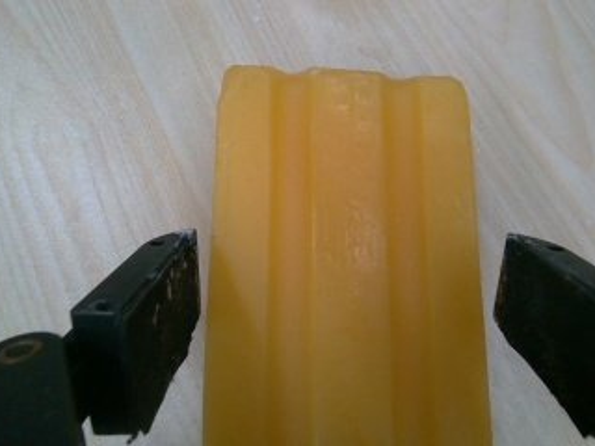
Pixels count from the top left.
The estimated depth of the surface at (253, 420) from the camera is 3.8 inches.
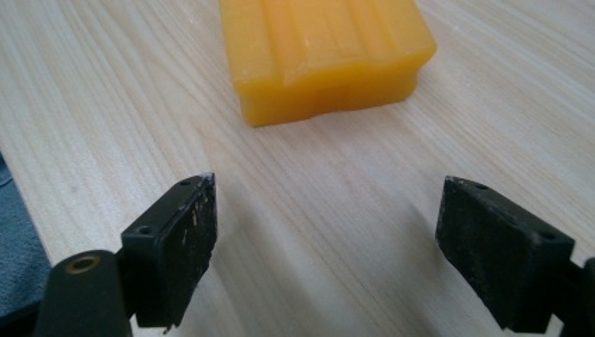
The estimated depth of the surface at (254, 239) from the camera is 4.4 inches.
